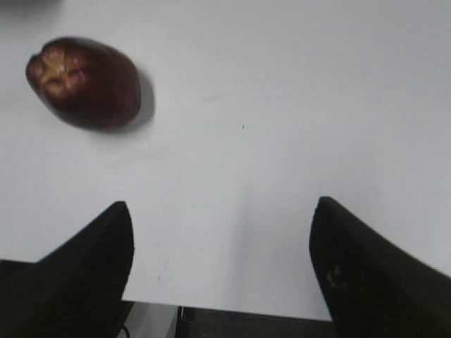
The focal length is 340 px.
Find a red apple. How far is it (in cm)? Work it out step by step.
Location: (85, 80)
Edges: (71, 123), (97, 42)
Size in the image = √((97 - 71)² + (123 - 42)²) = 85 px
Real size ≈ 6.5 cm
Distance = focal length × real size / size in the image = 340 × 6.5 / 85 = 26.0 cm
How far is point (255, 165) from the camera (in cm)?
30.9
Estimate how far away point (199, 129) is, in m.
0.31
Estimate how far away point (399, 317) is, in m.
0.07
